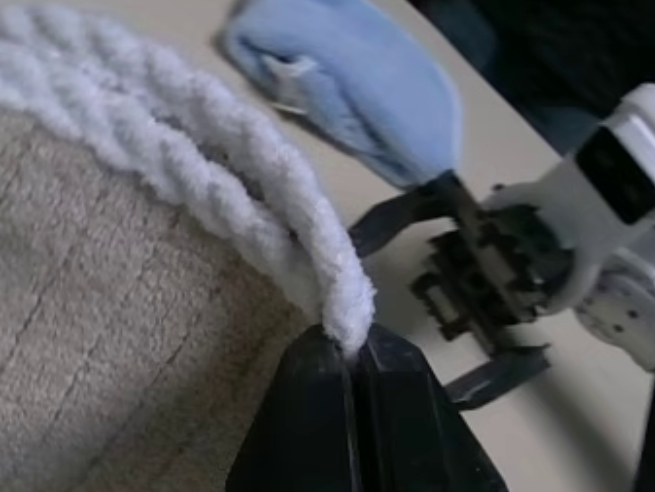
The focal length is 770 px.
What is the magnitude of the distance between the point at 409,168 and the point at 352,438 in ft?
1.507

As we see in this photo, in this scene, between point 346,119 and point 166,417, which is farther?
point 346,119

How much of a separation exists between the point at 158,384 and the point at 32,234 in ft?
0.107

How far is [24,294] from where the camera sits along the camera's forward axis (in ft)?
0.405

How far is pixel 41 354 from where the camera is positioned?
4.99 inches

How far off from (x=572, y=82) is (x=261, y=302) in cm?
101.0

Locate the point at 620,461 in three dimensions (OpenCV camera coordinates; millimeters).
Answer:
(189, 140, 505)

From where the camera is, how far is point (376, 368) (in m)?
0.102

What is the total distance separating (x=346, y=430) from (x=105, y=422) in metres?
0.059

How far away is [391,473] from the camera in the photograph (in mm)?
84

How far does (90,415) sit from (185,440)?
17 mm

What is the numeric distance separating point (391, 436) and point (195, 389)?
5.0 centimetres

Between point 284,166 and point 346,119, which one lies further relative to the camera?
point 346,119

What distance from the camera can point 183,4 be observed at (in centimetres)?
51.7

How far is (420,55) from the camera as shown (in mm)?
596

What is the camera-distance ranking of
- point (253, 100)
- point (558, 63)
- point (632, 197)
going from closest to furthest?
point (632, 197) < point (253, 100) < point (558, 63)

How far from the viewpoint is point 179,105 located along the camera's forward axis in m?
0.121

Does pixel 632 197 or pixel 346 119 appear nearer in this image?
pixel 632 197

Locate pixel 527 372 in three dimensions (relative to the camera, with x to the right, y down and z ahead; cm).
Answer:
(9.2, 5.9, 36.2)

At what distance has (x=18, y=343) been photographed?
4.97 inches

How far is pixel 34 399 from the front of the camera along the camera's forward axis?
12.9 centimetres

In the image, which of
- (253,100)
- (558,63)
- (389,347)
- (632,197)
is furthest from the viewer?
(558,63)

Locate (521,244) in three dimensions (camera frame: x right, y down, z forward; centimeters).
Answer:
(8.8, -0.1, 35.9)
